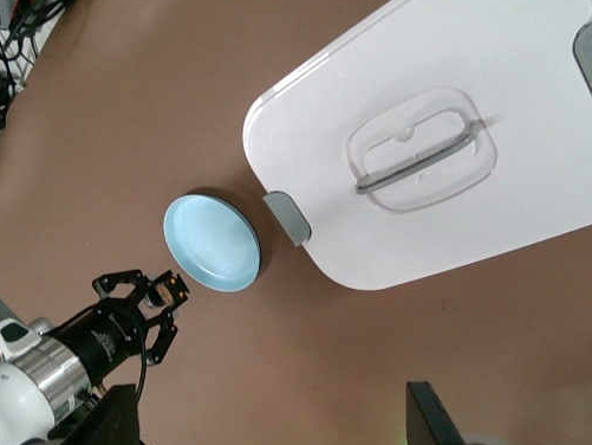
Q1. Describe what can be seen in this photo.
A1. A brown surface is seen from above, with a large white container with a lid and handle at the upper right and a round light blue dish beside it. A robot arm with a black and silver end reaches in from the lower left. Dark cables show in the top left corner, and a dark piece, probably part of the gripper, pokes in at the bottom edge.

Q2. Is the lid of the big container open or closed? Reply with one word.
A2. Closed

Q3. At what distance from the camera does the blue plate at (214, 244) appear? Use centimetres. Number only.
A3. 78.5

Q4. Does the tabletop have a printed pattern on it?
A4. No, it is a plain brown surface with no printed pattern.

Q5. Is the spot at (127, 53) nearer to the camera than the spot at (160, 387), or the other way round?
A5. spot at (127, 53)

